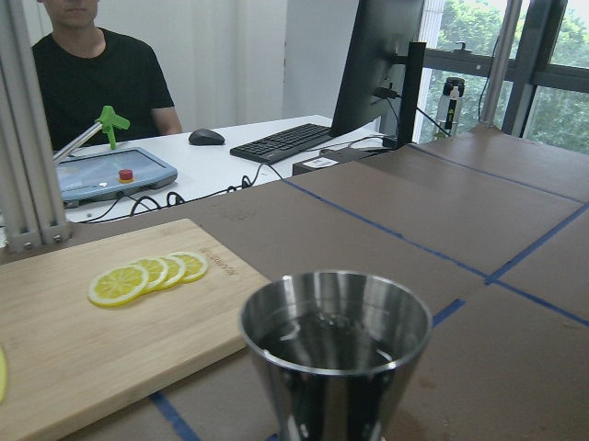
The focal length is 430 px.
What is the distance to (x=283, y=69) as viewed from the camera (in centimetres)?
228.1

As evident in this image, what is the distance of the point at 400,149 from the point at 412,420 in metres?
0.77

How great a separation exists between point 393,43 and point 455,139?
0.30 meters

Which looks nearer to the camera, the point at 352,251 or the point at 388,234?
the point at 352,251

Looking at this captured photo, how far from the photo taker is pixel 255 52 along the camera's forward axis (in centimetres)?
237.9

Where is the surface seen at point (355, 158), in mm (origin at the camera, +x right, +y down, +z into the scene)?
(149, -159, 1051)

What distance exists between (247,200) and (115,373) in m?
0.40

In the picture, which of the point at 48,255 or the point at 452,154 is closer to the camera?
the point at 48,255

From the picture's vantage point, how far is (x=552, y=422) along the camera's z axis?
13.41 inches

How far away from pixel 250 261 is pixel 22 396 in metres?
0.27

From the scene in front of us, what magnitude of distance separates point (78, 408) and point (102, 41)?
4.338 feet

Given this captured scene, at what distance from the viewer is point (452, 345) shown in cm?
41.5

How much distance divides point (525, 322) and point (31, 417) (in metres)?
0.46

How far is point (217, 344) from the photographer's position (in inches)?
14.64

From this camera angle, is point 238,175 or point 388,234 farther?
point 238,175

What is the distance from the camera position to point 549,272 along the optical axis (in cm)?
55.1

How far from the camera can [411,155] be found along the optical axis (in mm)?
980

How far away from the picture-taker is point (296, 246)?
56.9 centimetres

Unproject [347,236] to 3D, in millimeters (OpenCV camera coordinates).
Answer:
(74, 19, 606)

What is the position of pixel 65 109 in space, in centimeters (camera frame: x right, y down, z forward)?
(-69.0, -34.1, 128.5)

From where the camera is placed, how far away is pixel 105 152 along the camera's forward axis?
1065 millimetres

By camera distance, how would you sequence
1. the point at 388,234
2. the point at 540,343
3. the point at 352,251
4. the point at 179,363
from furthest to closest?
the point at 388,234, the point at 352,251, the point at 540,343, the point at 179,363

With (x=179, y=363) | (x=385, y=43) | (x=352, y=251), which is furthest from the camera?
(x=385, y=43)
